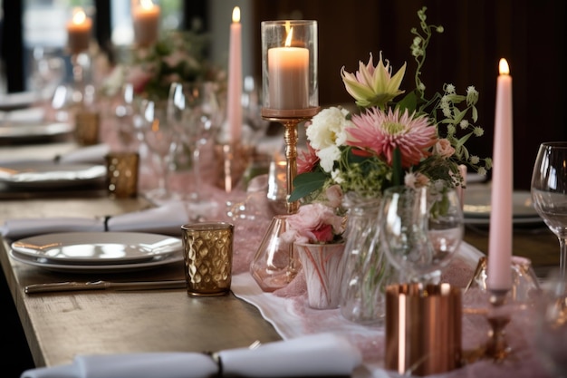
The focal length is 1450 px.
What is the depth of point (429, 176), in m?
1.873
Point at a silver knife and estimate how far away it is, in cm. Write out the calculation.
Location: (104, 286)
Opposite edges: (24, 288), (186, 283)
Size in pixels = sqrt((186 - 24)^2 + (288 - 283)^2) = 162 px
Actual size: about 22.6 cm
Depth = focal length * actual size / size in pixels = 1450 * 22.6 / 162 = 202.3 cm
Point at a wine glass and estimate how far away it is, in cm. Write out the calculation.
Location: (196, 121)
Opposite edges: (195, 82), (199, 202)
Size in pixels = sqrt((199 - 195)^2 + (202 - 82)^2) = 120 px
Actual size: about 24.1 cm
Depth = focal length * actual size / size in pixels = 1450 * 24.1 / 120 = 291.2 cm
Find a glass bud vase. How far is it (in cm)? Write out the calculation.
Location: (364, 263)
Opposite edges: (361, 196), (366, 324)
Size in pixels = sqrt((366 - 361)^2 + (324 - 196)^2) = 128 px
Actual size: about 16.2 cm
Depth = focal length * actual size / size in pixels = 1450 * 16.2 / 128 = 183.5 cm
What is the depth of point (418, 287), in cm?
170.6
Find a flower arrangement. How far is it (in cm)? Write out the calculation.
Location: (389, 132)
Opposite edges: (295, 178), (476, 98)
Size in pixels = sqrt((476 - 295)^2 + (178 - 98)^2) = 198 px
Actual size: about 25.6 cm
Depth = focal length * actual size / size in pixels = 1450 * 25.6 / 198 = 187.5 cm
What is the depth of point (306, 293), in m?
1.954
